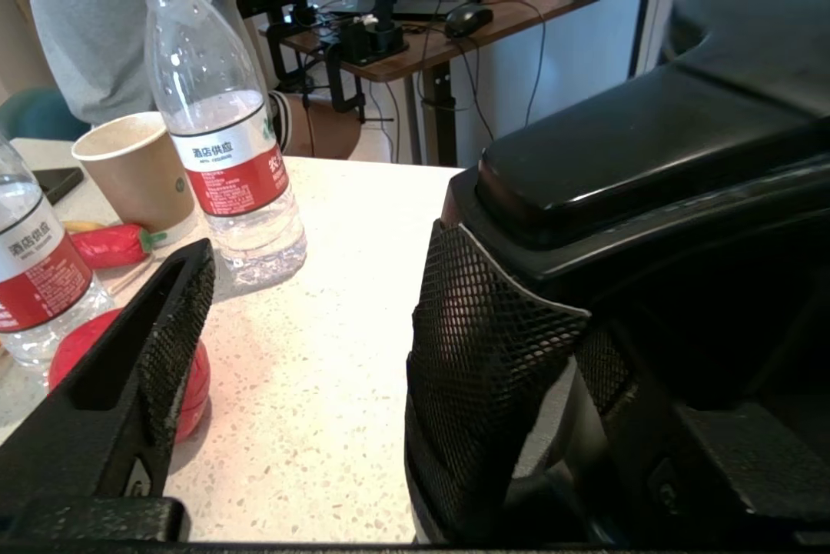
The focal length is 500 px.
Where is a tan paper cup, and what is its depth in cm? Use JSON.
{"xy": [124, 152], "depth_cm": 37.2}
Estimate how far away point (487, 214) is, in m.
0.089
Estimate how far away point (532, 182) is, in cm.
8.1
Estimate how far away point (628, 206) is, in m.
0.076
